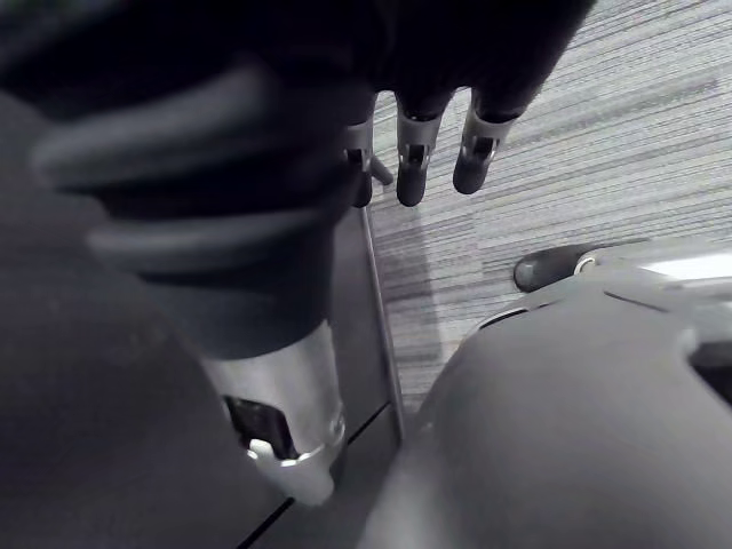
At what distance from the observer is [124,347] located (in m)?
0.13

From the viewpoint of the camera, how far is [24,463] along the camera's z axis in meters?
0.10

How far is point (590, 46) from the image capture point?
1.633 feet

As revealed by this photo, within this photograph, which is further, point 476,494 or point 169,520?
point 169,520

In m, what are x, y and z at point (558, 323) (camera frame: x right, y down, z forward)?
(0.061, 0.011, 0.104)

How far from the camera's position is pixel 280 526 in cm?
18.2

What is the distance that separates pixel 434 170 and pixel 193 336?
607 mm

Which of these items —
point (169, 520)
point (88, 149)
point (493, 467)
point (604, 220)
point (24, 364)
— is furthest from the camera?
point (604, 220)

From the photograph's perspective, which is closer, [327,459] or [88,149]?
[88,149]

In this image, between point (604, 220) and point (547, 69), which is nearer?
point (547, 69)

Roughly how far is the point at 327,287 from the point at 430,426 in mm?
46

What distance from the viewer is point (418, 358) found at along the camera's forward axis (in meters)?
0.63

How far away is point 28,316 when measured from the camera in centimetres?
10.4

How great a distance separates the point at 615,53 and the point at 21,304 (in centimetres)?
69.7

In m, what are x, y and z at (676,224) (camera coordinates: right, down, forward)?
(0.430, -0.085, 0.460)

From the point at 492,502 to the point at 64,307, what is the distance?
0.14m

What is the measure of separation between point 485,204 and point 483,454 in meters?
0.56

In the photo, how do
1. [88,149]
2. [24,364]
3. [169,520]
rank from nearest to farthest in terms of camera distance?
[88,149]
[24,364]
[169,520]

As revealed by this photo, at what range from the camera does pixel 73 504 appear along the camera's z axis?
4.12 inches

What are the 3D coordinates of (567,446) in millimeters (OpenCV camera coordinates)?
(40, 30, 65)

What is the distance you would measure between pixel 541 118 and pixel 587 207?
155 millimetres

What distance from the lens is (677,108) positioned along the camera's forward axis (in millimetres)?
456

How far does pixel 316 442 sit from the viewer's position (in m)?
0.08
